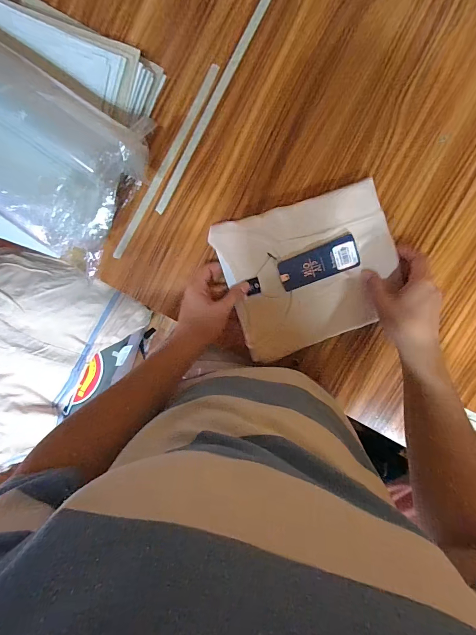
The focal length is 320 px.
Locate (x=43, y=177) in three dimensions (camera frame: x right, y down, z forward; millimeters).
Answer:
(-207, -150, 342)

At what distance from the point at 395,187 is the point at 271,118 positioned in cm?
21.5

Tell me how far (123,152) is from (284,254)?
9.87 inches

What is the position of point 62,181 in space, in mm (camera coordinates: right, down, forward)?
(-186, -144, 339)

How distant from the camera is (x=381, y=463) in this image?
0.661 m

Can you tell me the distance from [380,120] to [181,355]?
0.454 meters

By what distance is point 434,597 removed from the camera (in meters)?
0.193

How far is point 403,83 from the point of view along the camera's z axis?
47.0 cm

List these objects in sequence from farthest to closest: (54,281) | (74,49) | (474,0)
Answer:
(54,281) > (474,0) > (74,49)

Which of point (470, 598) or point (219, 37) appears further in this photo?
point (219, 37)

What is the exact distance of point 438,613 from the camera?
0.186 metres

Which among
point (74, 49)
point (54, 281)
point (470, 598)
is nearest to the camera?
point (470, 598)

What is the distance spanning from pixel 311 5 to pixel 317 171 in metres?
0.222

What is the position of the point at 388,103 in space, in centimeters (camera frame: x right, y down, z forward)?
(22.4, -31.8, 47.5)

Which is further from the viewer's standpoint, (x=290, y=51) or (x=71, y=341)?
(x=71, y=341)

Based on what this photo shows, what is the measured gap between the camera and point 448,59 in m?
0.463

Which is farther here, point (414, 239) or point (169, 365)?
point (414, 239)

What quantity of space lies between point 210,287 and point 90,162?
0.723 ft

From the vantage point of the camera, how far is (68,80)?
396 millimetres

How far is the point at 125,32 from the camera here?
0.455 metres

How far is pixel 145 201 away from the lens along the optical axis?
0.491m

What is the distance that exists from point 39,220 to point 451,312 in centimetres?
59.9

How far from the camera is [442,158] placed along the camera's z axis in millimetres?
485
